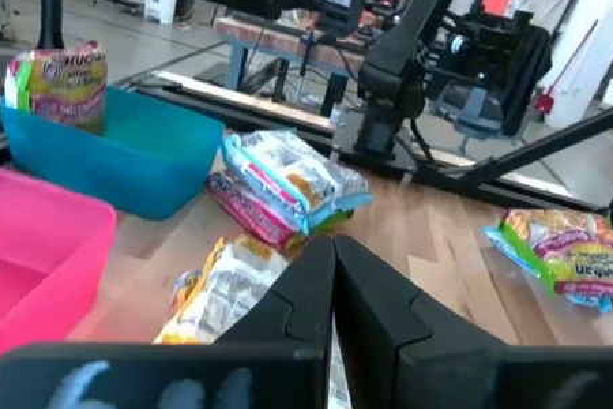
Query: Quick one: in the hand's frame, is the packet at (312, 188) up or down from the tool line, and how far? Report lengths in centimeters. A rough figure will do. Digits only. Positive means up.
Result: -9
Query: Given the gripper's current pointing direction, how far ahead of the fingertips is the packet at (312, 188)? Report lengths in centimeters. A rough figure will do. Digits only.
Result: 28
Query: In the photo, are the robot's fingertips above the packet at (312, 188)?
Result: no
